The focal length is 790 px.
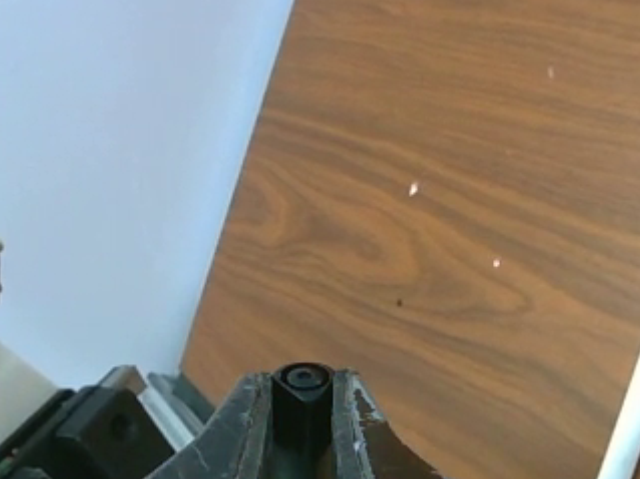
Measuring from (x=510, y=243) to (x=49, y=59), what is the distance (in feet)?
1.279

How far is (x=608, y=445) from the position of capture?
13.57 inches

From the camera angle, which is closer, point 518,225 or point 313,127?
point 518,225

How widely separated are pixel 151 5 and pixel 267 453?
586mm

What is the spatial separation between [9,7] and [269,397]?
54.8 cm

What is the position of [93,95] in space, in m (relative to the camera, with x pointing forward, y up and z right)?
(0.634, 0.114, -0.180)

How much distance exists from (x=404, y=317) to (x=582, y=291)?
0.124 m

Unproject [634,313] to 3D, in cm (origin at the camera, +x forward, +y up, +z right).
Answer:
(34.9, -3.3, 14.0)

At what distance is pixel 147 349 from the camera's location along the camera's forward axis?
714 mm

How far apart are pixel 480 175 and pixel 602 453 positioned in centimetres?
16.8

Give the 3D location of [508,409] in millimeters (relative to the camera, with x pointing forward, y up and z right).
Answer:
(393, -86, 95)

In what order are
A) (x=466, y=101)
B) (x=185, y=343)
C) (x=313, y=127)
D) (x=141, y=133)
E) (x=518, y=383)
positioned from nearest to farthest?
(x=518, y=383), (x=466, y=101), (x=313, y=127), (x=141, y=133), (x=185, y=343)

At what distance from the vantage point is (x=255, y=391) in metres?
0.128

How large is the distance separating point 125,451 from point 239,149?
1.655 feet

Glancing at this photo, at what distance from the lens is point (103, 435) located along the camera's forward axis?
0.206 meters

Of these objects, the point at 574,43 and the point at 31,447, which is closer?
the point at 31,447

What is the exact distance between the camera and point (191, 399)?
0.668 metres

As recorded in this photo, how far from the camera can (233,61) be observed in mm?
682

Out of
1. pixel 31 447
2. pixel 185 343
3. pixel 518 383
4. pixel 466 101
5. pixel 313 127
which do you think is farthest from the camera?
pixel 185 343

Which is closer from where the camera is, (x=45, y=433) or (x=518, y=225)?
(x=45, y=433)

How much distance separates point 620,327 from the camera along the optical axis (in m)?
0.353

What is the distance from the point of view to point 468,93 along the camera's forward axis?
1.528ft

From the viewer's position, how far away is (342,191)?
1.795 ft
